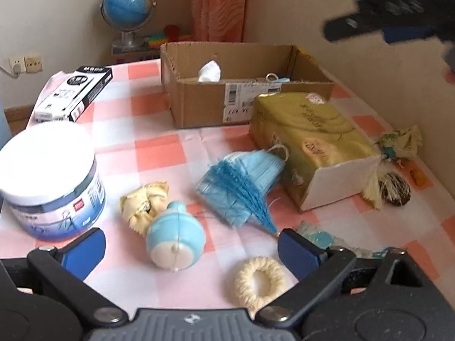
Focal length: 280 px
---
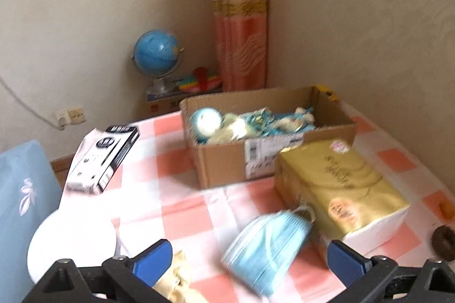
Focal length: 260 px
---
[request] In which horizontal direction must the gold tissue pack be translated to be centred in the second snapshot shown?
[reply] left
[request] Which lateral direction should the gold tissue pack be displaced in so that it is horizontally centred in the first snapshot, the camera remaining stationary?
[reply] left
